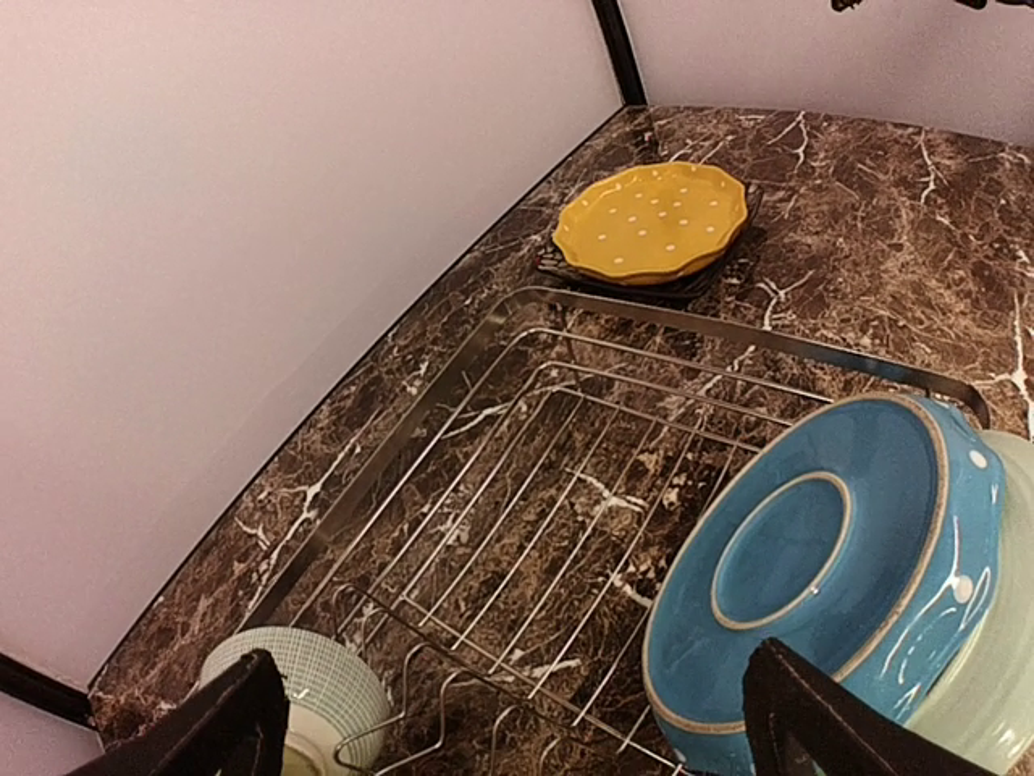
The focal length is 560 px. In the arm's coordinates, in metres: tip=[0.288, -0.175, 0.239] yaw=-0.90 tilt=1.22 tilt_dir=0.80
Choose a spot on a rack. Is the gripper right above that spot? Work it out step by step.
Rack: pixel (490, 561)
Spot straight below the gripper: (658, 768)
Gap right in the image ≈ -0.098 m
Gap up in the image ≈ 0.152 m
Image right, in the arm's axes = (cos(yaw), sin(yaw)) = (cos(-0.90), sin(-0.90)) = (0.622, -0.783)
Image up, in the arm's axes = (-sin(yaw), cos(yaw)) = (0.783, 0.622)
Move = gap right × image right + gap up × image up = -0.098 × (0.622, -0.783) + 0.152 × (0.783, 0.622) = (0.058, 0.171) m
Goal = tip + move = (0.288, -0.175) + (0.058, 0.171) = (0.346, -0.004) m
Length of the move = √(0.058² + 0.171²) = 0.181 m
Lined up (within 0.02 m)? 0.181 ≥ 0.02, so no
